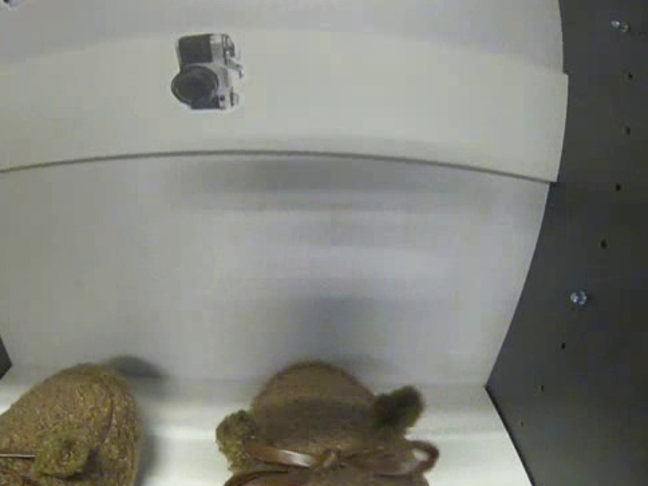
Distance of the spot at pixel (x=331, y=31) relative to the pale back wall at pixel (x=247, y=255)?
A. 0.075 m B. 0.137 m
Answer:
B. 0.137 m
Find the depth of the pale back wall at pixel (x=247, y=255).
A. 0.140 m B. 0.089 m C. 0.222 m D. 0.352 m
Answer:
C. 0.222 m
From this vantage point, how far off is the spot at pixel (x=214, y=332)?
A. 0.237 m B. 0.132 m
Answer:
A. 0.237 m
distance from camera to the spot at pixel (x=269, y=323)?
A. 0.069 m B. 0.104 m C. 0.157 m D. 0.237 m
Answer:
D. 0.237 m
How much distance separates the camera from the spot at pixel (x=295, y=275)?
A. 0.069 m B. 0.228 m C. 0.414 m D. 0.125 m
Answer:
B. 0.228 m
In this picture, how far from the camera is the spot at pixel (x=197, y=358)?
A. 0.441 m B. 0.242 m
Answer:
B. 0.242 m
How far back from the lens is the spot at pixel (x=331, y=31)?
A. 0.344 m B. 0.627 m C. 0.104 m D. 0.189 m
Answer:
D. 0.189 m
